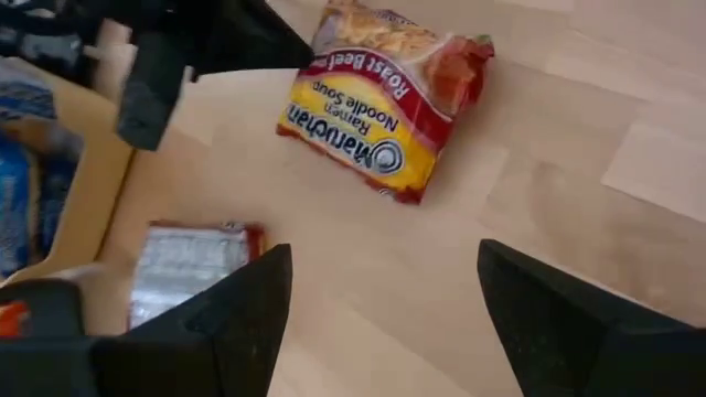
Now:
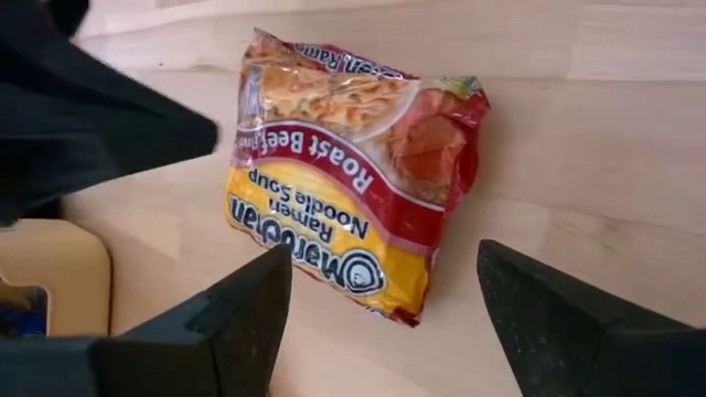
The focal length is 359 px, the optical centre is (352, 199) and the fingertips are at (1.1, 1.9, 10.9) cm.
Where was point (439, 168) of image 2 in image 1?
[454, 92]
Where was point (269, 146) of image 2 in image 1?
[335, 63]
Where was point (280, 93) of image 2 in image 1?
[354, 28]
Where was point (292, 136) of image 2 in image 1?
[356, 57]
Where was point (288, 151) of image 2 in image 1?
[350, 68]
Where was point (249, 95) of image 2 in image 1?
[327, 29]
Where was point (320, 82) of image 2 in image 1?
[384, 25]
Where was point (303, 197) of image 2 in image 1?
[353, 102]
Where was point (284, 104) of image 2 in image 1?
[355, 35]
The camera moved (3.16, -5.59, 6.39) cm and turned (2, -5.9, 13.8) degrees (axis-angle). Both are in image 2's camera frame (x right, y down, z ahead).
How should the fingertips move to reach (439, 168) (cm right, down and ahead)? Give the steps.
In image 1: (454, 92)
Lens distortion: small
Corrected for the turn = (454, 92) rotated by (-2, 5.9, -13.8) degrees = (466, 76)
Shift in y = 76 - 168 = -92 px
Pixels from centre = 76 - 199 = -123 px
Depth = (focal length × move down - pixels from centre × move ahead) / shift = (359 × (-5.59) - (-123) × 6.39) / (-92) = (-2006.81 - (-785.97)) / (-92) = -1220.84 / (-92) = 13.3 cm
Right of the camera = (x - centre x) × depth / focal length = (439 - 352) × 13.3 / 359 = 3.2 cm
Down from the camera = (y - centre y) × depth / focal length = (168 - 199) × 13.3 / 359 = -1.1 cm
Offset = (right, down, depth) - fingertips = (3.2, -1.1, 13.3) - (1.1, 1.9, 10.9) = (2.1, -3.0, 2.4) cm
If I closed now, would that point be between the fingertips? no
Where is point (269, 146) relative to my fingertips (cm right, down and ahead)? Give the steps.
In image 1: (335, 63)
Lens distortion: small
Corrected for the turn = (335, 63) rotated by (-2, 5.9, -13.8) degrees = (342, 81)
Shift in x = 342 - 269 = 73 px
Pixels from centre = 342 - 352 = -10 px
Depth = (focal length × move right - pixels from centre × move ahead) / shift = (359 × 3.16 - (-10) × 6.39) / 73 = (1134.44 - (-63.9)) / 73 = 1198.34 / 73 = 16.4 cm
Right of the camera = (x - centre x) × depth / focal length = (269 - 352) × 16.4 / 359 = -3.8 cm
Down from the camera = (y - centre y) × depth / focal length = (146 - 199) × 16.4 / 359 = -2.4 cm
Offset = (right, down, depth) - fingertips = (-3.8, -2.4, 16.4) - (1.1, 1.9, 10.9) = (-4.9, -4.3, 5.5) cm
If I closed now, would that point be between the fingertips? no
